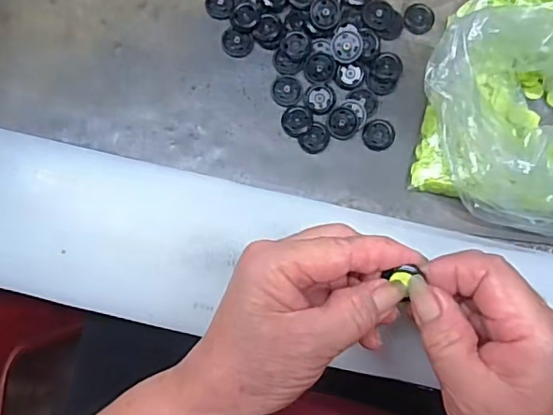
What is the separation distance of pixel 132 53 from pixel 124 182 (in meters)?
0.085

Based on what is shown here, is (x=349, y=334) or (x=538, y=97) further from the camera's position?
(x=538, y=97)

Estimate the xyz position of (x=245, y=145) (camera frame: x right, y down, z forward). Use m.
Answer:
(-0.020, -0.039, 0.336)

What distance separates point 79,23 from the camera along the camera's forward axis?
1.127 feet

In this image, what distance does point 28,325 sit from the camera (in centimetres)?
56.8

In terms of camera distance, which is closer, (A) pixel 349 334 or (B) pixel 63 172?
(A) pixel 349 334

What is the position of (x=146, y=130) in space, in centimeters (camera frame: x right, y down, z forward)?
(-8.3, -4.9, 33.5)

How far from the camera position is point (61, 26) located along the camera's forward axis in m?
0.342

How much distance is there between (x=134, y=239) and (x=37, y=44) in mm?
142

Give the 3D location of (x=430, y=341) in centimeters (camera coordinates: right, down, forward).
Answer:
(6.7, 5.9, 23.1)

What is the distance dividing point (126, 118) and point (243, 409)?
199 millimetres

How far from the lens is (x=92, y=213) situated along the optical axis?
12.66 inches

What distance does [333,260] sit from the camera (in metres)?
0.230

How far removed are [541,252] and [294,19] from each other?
0.707ft

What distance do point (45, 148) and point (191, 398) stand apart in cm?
18.9

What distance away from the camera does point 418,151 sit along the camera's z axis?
332 millimetres

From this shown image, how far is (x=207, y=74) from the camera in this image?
0.342 metres

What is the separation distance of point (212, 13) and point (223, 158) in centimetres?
9.7

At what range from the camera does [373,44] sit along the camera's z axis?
0.338m

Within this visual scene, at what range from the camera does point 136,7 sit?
13.71 inches

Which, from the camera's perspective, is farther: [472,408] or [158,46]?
[158,46]
